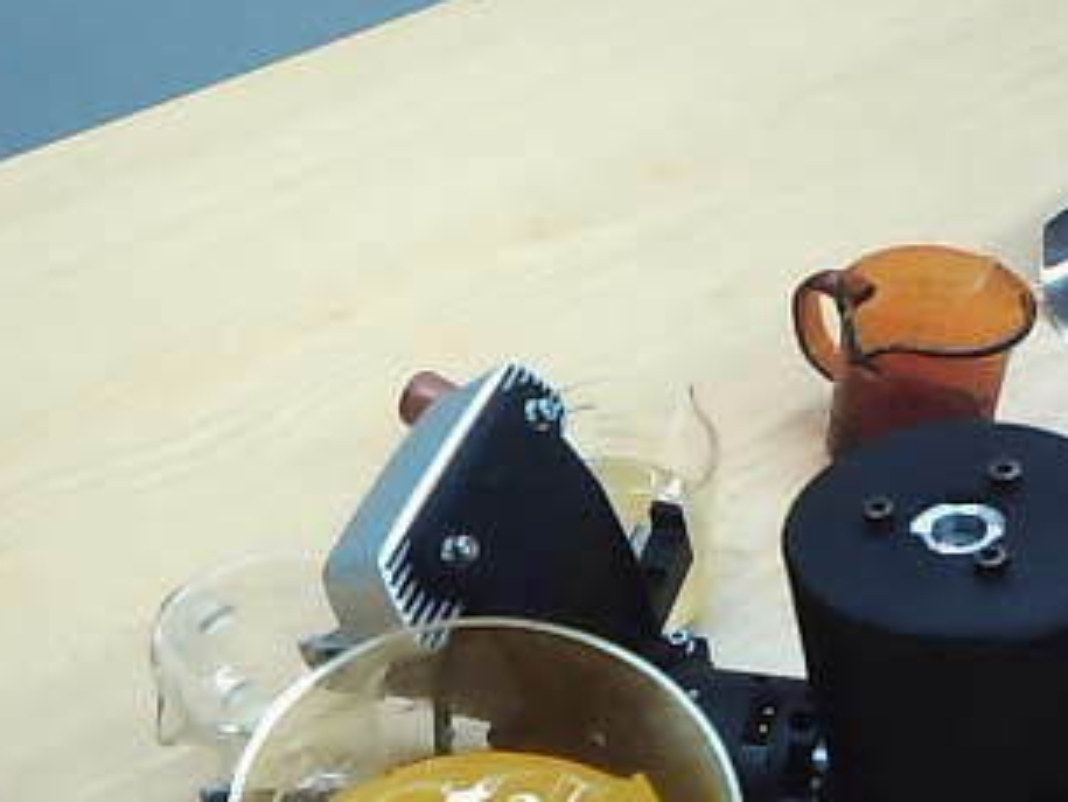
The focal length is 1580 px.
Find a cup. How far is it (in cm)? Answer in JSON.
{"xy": [912, 330], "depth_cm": 49.6}
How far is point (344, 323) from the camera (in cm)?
60.6
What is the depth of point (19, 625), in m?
0.50
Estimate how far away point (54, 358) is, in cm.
60.4
